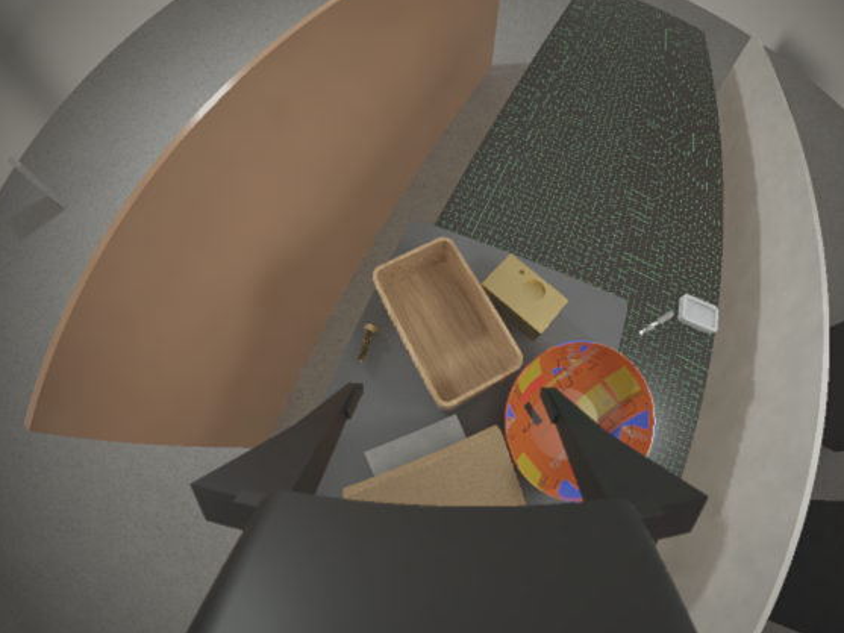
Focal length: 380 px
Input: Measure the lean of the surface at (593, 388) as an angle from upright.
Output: 50 degrees
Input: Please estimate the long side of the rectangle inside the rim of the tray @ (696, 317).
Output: 66 mm
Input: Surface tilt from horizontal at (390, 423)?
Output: 0 degrees
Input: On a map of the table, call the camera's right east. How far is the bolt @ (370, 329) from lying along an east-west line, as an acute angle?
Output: 73 degrees
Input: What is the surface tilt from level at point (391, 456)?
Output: 0 degrees
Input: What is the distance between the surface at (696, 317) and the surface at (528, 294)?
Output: 303 mm
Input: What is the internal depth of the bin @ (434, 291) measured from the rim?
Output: 63 mm
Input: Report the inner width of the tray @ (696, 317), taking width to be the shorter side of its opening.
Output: 36 mm
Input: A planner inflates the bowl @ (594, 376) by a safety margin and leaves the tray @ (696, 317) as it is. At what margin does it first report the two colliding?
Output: 180 mm
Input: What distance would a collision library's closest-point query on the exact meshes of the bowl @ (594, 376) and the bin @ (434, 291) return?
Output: 6 mm
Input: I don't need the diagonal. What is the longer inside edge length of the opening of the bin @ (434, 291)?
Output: 188 mm
